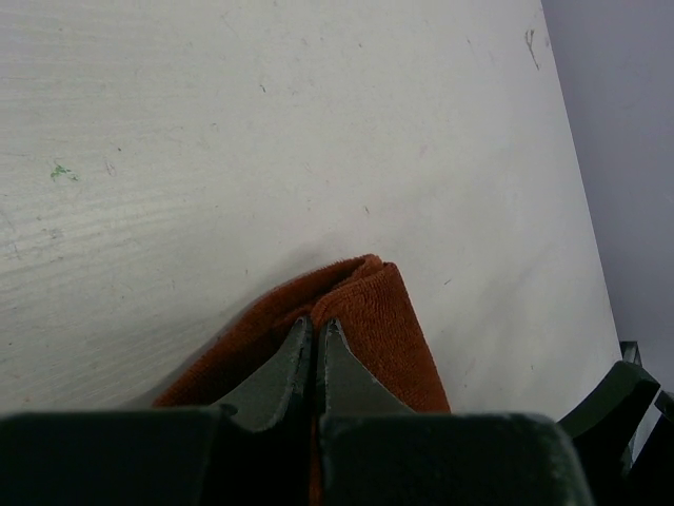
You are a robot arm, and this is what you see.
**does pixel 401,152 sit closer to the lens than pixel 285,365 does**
no

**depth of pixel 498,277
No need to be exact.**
~31 cm

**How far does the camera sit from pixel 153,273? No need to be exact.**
~13 cm

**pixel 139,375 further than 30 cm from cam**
no

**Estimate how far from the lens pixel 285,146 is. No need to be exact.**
~18 cm

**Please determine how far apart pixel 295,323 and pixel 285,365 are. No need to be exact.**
~4 cm

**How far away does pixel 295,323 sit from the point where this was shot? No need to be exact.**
~14 cm

